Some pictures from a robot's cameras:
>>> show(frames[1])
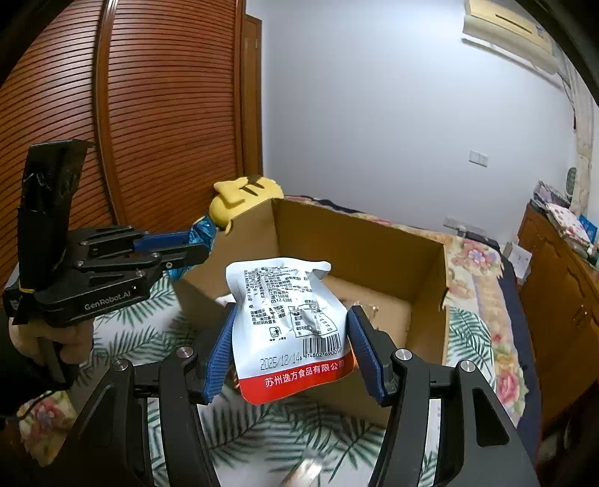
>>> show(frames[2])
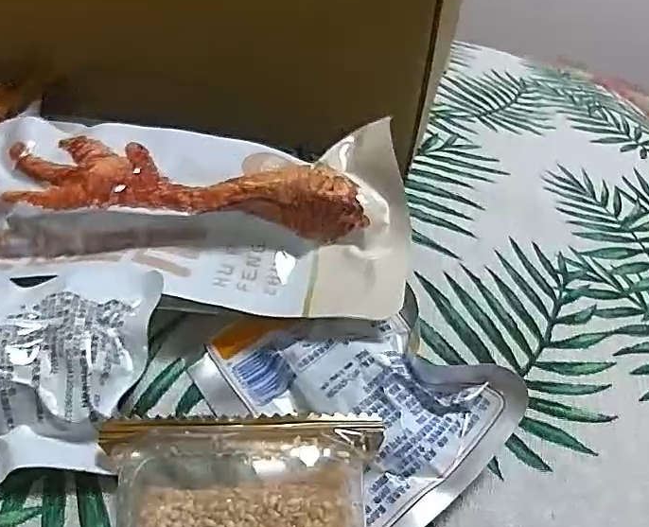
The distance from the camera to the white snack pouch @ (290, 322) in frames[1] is 101 millimeters.
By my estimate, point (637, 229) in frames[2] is 251 millimeters from the camera.
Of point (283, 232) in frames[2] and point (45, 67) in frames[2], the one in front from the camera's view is point (283, 232) in frames[2].
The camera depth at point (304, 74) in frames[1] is 1590 millimeters.
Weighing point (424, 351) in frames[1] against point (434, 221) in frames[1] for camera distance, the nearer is point (424, 351) in frames[1].
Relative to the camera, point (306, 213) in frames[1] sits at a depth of 388 millimeters.
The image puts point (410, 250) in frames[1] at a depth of 320 millimeters.
